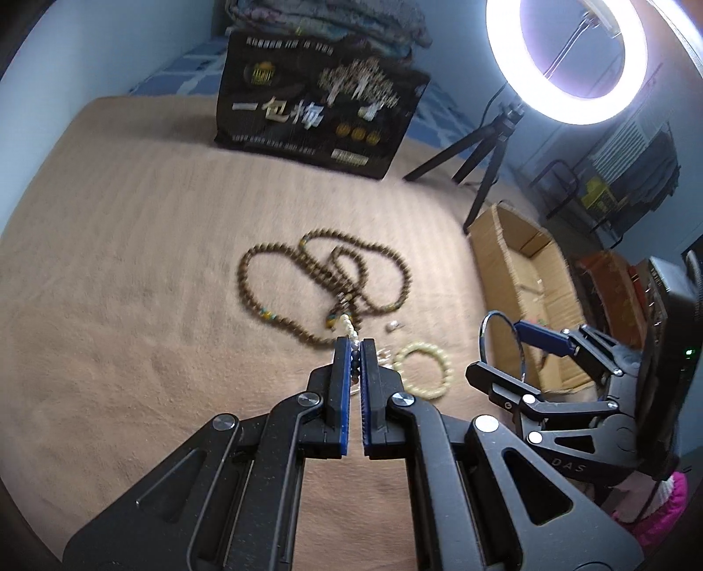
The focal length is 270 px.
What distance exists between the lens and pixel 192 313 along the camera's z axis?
18.6cm

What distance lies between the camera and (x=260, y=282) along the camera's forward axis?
22.2 cm

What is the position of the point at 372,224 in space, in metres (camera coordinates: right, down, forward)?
(0.024, -0.061, 0.307)

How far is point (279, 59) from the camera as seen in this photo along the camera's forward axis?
217 mm

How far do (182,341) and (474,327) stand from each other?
0.292 metres

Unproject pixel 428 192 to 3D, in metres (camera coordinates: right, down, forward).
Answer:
(0.116, -0.131, 0.391)

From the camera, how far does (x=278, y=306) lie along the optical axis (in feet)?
0.713

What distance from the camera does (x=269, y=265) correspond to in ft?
0.765

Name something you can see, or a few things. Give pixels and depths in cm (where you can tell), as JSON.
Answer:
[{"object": "ring light", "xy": [567, 57]}, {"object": "tan blanket", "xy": [131, 264], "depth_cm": 17.9}]

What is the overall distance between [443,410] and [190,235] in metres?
0.285

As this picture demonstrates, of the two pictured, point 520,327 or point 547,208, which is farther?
point 547,208

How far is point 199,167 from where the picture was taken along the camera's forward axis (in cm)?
25.7

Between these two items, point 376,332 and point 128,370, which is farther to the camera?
point 376,332

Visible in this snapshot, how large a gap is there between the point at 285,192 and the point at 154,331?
196mm

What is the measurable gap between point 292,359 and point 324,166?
24.2cm

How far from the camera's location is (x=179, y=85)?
0.355 metres

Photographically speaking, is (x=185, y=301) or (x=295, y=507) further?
(x=185, y=301)

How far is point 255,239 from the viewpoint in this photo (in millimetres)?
240
